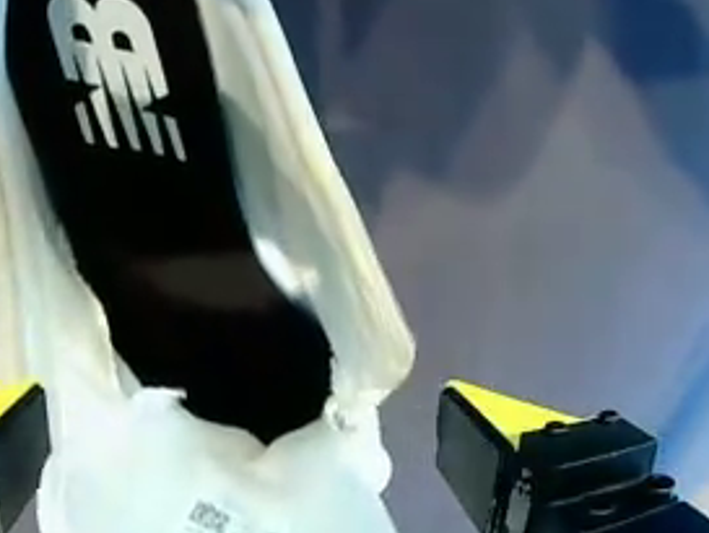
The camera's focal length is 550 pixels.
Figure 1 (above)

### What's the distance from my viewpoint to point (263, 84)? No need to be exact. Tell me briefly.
The camera is 0.11 m from point (263, 84).

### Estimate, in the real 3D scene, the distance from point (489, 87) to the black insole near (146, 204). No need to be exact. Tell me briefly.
Somewhere around 0.15 m.

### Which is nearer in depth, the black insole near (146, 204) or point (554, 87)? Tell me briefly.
The black insole near (146, 204), it seems.

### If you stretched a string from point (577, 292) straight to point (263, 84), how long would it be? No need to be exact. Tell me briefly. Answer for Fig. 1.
Straight line: 0.24 m.

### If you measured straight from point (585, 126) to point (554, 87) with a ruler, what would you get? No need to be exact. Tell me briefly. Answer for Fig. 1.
I'd say 0.03 m.

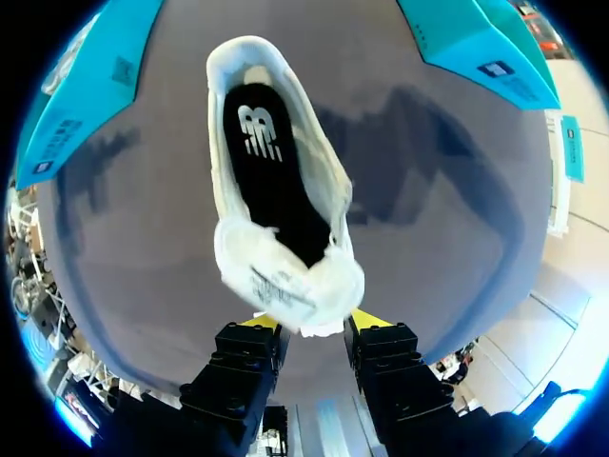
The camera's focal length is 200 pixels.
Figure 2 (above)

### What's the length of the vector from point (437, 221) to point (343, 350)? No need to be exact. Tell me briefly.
Estimated: 0.26 m.

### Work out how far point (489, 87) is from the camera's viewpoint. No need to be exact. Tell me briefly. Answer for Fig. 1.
The depth is 0.22 m.

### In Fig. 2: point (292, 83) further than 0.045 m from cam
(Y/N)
Y

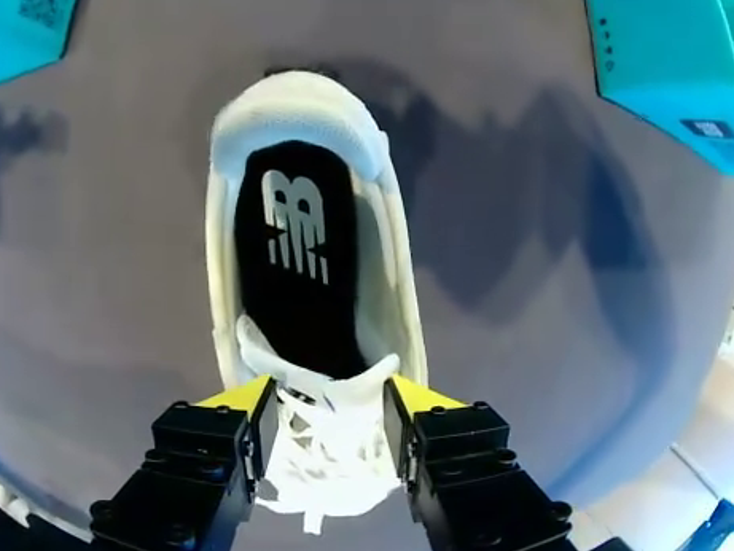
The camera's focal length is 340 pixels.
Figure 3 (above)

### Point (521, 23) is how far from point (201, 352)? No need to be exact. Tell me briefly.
About 0.33 m.

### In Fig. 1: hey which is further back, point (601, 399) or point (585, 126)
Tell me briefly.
I think point (601, 399).

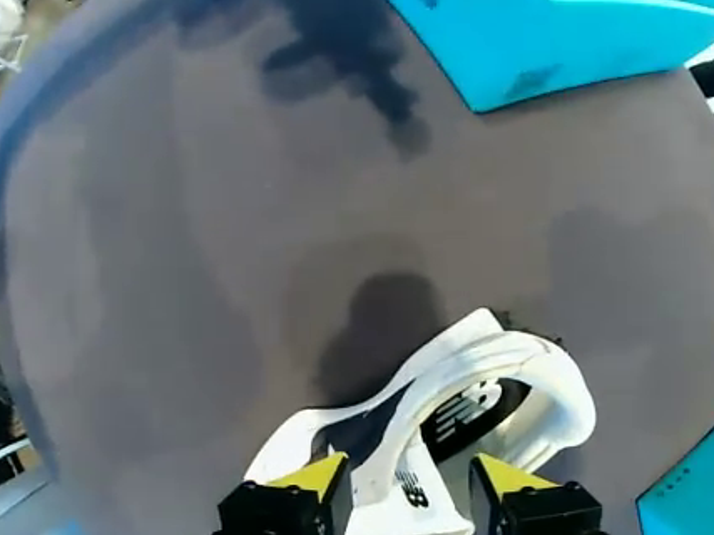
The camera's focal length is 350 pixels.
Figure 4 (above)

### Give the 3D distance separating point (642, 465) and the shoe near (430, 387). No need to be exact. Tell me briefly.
Looks like 0.28 m.

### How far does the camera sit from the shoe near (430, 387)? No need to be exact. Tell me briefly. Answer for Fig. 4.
0.17 m, roughly.

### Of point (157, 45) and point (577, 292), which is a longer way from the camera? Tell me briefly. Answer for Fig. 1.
That's point (577, 292).

